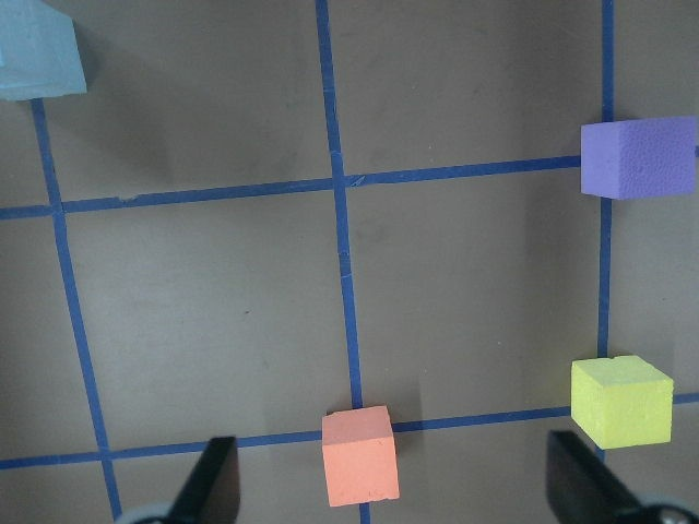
From the tips of the fingers, how far forward along the approach axis is the orange block at 357,436? Tell me briefly.
26.4 centimetres forward.
Sideways move to line up with the orange block at 357,436, please. Tell me briefly.
Roughly 0.8 centimetres left.
